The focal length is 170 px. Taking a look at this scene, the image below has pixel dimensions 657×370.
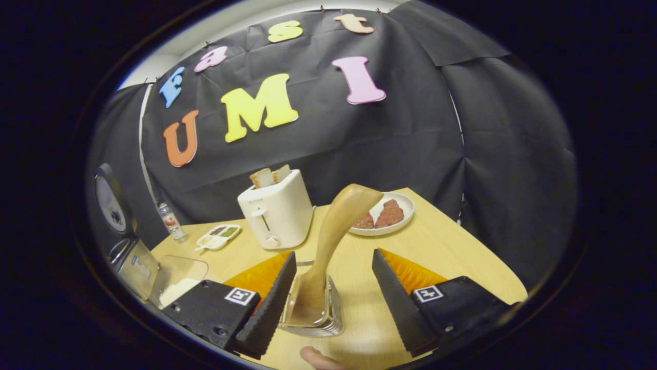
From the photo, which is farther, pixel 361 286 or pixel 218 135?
pixel 218 135

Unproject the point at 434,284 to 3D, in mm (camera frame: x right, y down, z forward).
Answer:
(68, 71, 74)

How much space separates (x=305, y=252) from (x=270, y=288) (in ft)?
0.891

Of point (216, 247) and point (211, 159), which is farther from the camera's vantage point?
point (211, 159)

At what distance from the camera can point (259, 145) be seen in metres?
0.634

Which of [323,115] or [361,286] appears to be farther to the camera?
[323,115]

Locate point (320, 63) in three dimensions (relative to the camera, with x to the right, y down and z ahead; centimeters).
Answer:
(-4.6, -63.2, 53.4)

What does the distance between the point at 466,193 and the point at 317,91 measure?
91.6 centimetres

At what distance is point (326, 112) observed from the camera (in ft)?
1.933

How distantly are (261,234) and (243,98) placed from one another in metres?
0.691

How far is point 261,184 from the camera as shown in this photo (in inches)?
15.37

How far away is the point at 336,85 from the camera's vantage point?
0.555 m

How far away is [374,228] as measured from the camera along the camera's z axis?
1.108 feet

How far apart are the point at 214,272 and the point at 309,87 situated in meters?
0.795

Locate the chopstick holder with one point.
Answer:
[315,316]

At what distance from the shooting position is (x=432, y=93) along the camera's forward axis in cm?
52.7

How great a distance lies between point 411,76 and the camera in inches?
20.29

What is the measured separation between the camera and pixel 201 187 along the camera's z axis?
65.9cm
